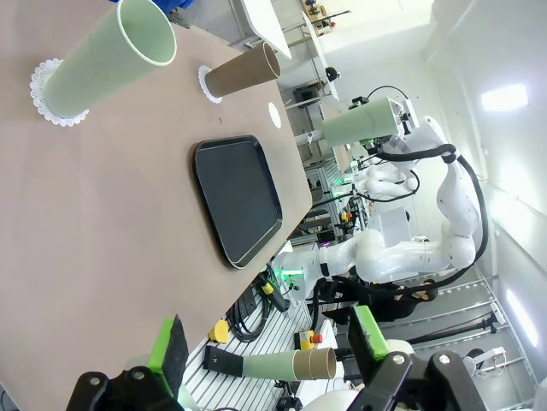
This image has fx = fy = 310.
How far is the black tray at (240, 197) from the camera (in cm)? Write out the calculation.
Actual size ≈ 26.0 cm
Opposite edges: (221, 140), (258, 252)
Size in the image = √((258 − 221)² + (252 − 140)²) = 118 px
Depth = focal length × actual size ÷ size in the image = 310 × 26.0 ÷ 118 = 68.3 cm
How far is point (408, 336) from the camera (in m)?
3.654
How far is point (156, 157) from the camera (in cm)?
46.2
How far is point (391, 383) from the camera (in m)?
0.080
